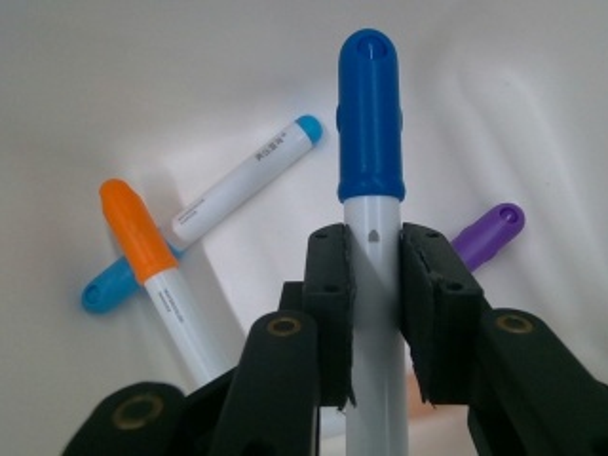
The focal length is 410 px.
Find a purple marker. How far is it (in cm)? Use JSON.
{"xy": [487, 234], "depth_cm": 18.9}
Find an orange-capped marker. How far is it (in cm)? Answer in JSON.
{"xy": [152, 261], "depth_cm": 16.9}
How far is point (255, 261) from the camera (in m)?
0.198
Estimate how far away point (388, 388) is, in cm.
9.5
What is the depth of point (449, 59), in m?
0.196
